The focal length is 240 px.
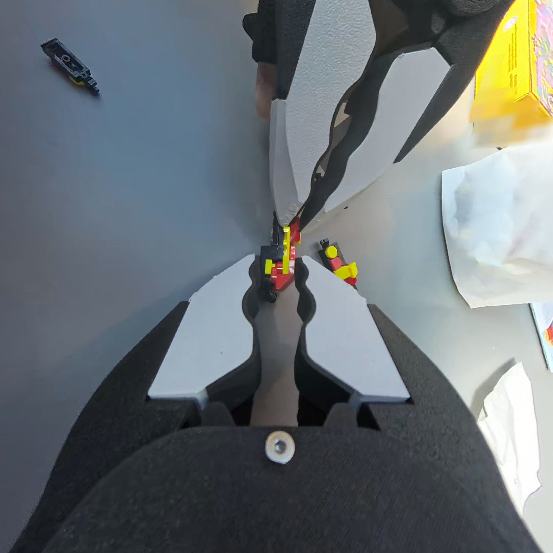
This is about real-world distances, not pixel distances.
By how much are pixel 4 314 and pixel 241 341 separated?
0.341ft

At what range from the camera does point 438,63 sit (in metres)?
0.101

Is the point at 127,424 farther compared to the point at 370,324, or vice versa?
the point at 370,324

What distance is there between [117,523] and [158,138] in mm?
152

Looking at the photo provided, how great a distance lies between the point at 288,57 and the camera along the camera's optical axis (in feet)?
0.287

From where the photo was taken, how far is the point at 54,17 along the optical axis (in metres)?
0.117

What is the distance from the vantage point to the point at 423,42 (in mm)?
100

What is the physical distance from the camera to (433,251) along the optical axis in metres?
0.220

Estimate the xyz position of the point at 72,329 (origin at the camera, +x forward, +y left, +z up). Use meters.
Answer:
(0.110, 0.092, -0.024)

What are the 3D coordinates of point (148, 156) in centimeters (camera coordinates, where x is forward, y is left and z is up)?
(12.9, 6.7, 6.3)

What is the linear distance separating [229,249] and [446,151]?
24.6 centimetres

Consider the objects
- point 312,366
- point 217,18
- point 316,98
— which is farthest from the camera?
point 217,18

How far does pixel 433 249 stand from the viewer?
0.220 meters

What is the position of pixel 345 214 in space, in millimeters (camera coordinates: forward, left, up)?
(181, -51, 46)

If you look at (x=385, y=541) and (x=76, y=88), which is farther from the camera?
(x=76, y=88)

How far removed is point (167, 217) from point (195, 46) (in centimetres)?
10.5

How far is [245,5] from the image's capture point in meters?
0.160

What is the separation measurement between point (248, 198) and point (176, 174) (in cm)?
4.2

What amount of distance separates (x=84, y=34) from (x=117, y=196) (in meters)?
0.081

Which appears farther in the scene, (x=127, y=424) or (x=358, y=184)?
(x=358, y=184)

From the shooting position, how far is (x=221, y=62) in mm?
150

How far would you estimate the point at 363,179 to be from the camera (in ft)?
0.389

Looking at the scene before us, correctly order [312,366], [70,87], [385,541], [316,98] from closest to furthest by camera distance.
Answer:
[385,541] < [312,366] < [316,98] < [70,87]
